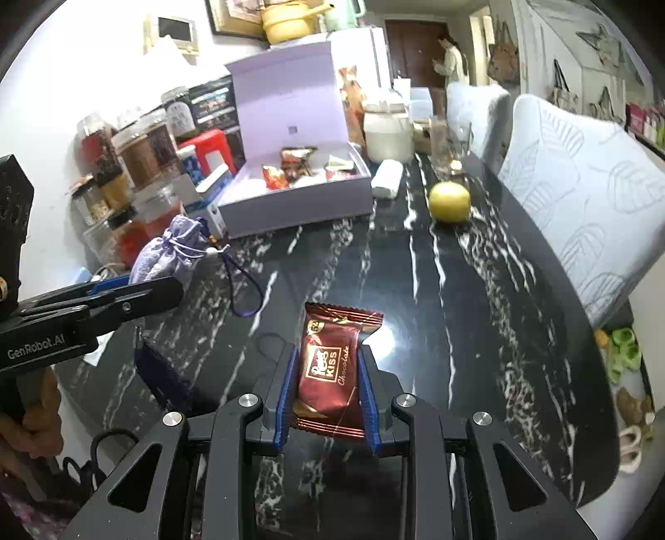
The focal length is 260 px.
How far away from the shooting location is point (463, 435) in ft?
0.201

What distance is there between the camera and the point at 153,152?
302mm

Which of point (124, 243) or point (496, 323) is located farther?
point (124, 243)

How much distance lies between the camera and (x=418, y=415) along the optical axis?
6.9 cm

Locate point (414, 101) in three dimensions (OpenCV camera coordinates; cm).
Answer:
(30.9, -64.5, 69.8)

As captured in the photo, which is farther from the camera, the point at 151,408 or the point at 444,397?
the point at 151,408

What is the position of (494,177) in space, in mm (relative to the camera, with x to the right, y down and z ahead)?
(344, -219, 412)

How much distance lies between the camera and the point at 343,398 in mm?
103

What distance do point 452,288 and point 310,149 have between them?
1.234 feet

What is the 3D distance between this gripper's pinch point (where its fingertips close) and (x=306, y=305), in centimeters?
2.9

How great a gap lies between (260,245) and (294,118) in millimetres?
311

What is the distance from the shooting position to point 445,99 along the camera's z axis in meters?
0.747

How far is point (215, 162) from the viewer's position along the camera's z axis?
38.9cm

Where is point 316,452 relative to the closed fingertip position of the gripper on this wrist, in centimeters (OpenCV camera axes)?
(-0.9, 8.1, 2.1)

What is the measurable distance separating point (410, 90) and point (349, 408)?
965 millimetres

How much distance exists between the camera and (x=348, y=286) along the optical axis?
25.9 cm

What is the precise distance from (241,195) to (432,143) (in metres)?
0.380

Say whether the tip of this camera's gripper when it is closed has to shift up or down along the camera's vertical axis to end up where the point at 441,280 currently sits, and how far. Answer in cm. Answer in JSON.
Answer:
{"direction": "up", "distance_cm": 3.9}

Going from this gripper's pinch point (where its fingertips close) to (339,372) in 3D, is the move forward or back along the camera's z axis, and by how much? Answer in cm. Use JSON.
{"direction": "back", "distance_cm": 2.1}

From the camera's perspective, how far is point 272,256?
31.6cm

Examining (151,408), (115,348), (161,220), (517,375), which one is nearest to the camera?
(517,375)

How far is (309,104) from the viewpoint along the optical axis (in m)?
0.437

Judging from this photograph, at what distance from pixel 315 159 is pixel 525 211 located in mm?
417

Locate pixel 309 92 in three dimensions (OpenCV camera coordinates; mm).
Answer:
(-37, -399, 425)

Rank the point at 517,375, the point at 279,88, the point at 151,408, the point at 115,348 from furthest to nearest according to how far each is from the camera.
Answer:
the point at 279,88 → the point at 115,348 → the point at 151,408 → the point at 517,375

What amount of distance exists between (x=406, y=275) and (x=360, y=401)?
0.181 m

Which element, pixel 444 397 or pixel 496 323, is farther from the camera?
pixel 496 323
